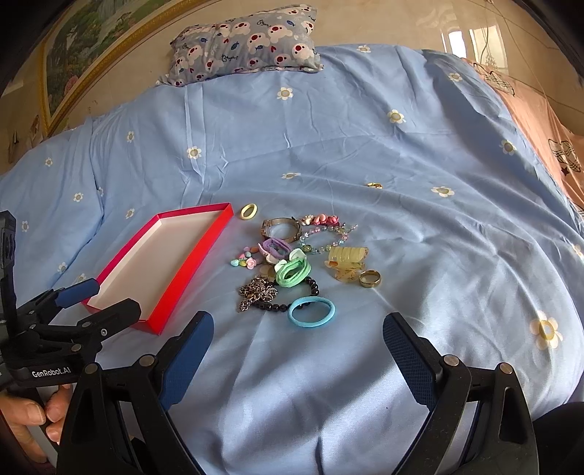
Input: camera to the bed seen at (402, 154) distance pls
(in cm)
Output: The camera is 47.2 cm from the bed seen at (402, 154).
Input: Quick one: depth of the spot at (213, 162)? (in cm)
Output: Roughly 59.7 cm.
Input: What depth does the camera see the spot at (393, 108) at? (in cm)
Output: I'd say 47.9 cm.
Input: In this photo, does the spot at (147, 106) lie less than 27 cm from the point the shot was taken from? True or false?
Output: false
